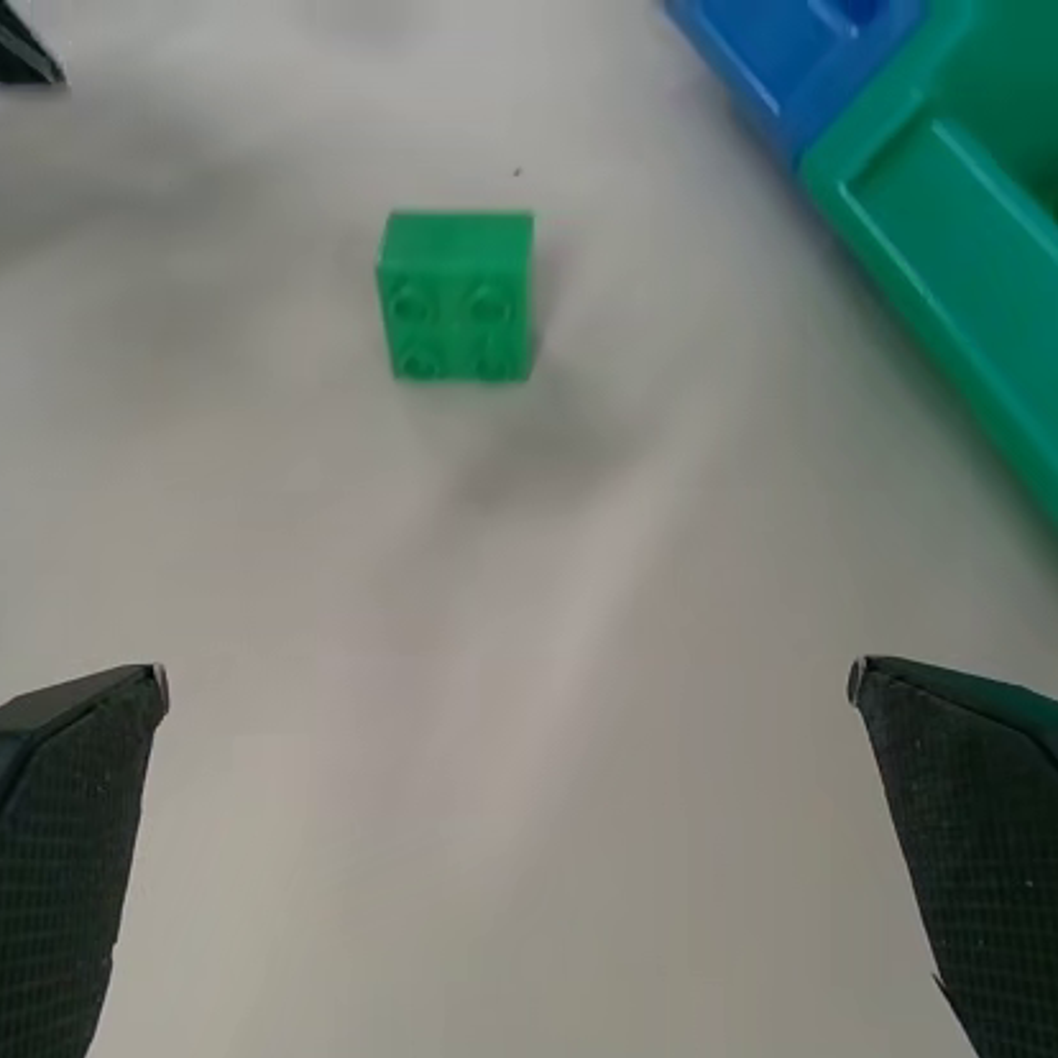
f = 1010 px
[request] The block is how far from the camera in inches? Use a full sentence.
[reply] The block has a depth from the camera of 8.4 in.
[request] Can the hand, opened 2.2 in, get around the block?
[reply] Yes
